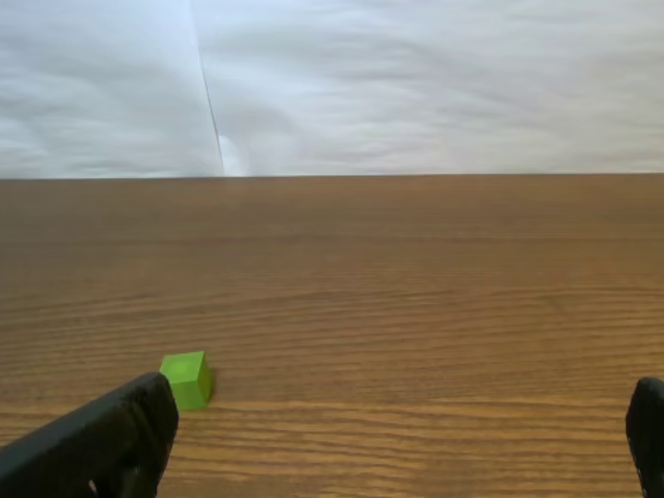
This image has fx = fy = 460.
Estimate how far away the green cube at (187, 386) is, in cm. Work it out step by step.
True size: about 3.6 cm
Edges: (183, 354), (191, 409)
Size in the image = sqrt((191 - 183)^2 + (409 - 354)^2) = 56 px
Distance = focal length * true size / size in the image = 460 * 3.6 / 56 = 29.6 cm
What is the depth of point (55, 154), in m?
0.611
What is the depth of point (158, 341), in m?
0.358
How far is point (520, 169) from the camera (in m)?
0.626
